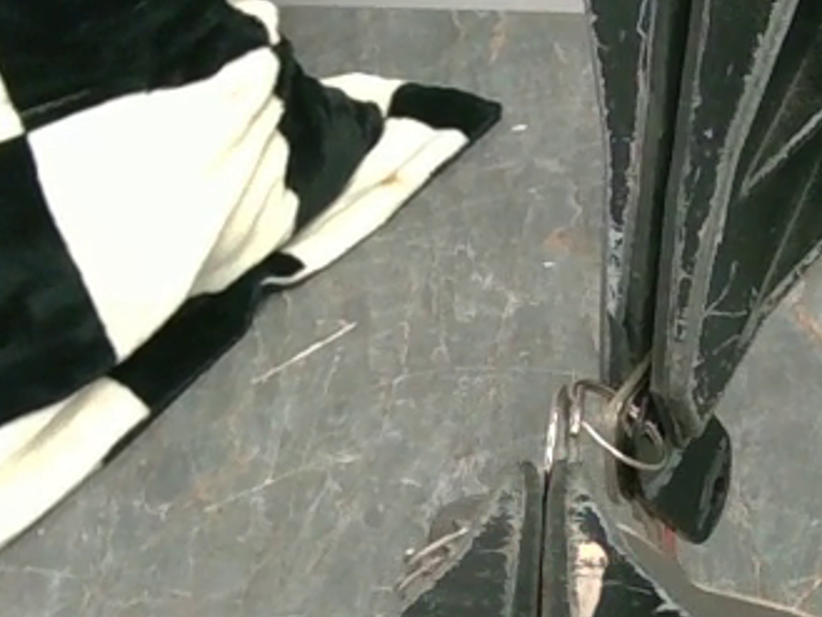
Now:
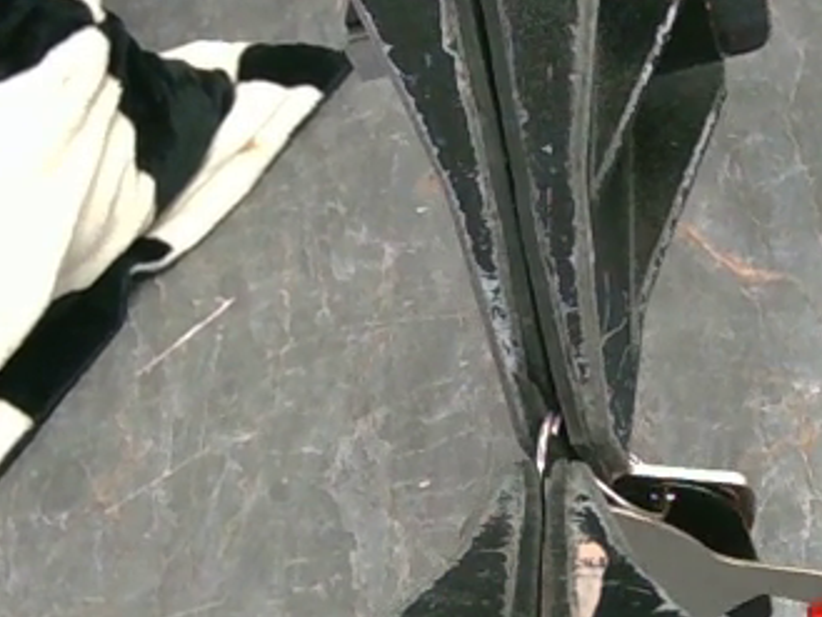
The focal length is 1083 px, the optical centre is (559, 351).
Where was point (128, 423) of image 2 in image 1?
[239, 427]
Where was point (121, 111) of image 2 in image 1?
[279, 130]
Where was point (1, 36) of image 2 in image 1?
[184, 45]
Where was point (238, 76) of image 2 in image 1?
[389, 111]
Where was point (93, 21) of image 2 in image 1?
[268, 42]
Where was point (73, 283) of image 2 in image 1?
[208, 285]
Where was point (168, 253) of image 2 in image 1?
[300, 270]
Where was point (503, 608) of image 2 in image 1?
on the gripper
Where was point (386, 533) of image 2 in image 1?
hidden
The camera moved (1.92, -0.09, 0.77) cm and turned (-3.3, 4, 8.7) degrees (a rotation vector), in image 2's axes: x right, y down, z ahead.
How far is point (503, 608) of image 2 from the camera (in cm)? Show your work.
Match in image 1: it moves with the camera, so can't triangulate
Depth by eye ≈ 9.5 cm
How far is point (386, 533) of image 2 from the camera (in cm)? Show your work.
Match in image 1: hidden, so can't triangulate
Depth by eye ≈ 51.7 cm
